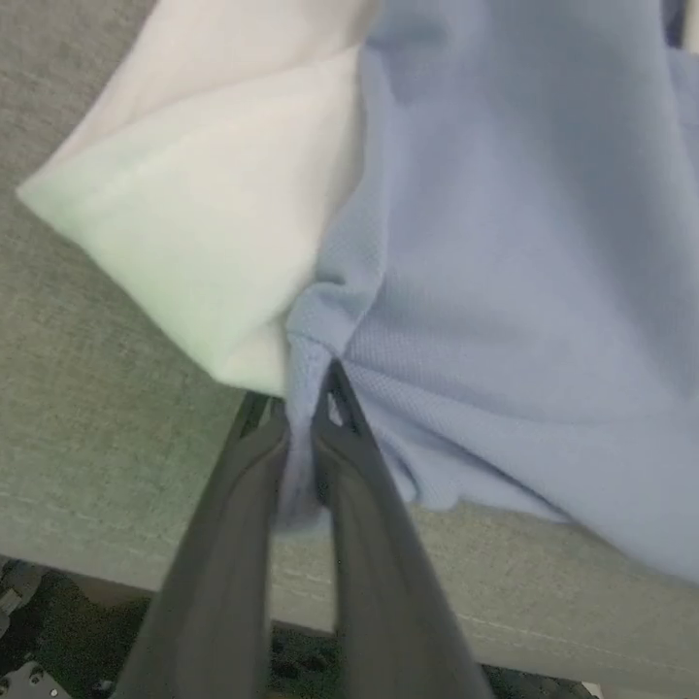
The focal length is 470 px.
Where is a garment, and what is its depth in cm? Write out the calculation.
Location: (194, 183)
Opposite edges: (84, 119), (337, 206)
Size in pixels = √((337 − 84)² + (206 − 119)²) = 268 px
Real size ≈ 5.3 cm
Depth = focal length × real size / size in pixels = 470 × 5.3 / 268 = 9.3 cm
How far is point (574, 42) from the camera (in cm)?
10.1
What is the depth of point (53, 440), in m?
0.103
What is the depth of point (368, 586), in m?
0.060
